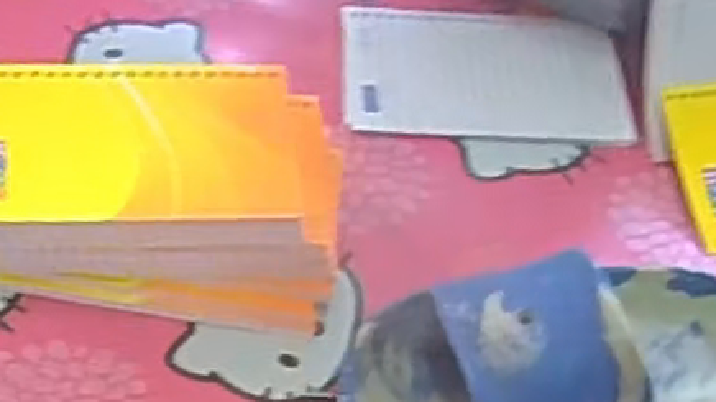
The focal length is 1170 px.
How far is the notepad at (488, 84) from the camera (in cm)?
55.7
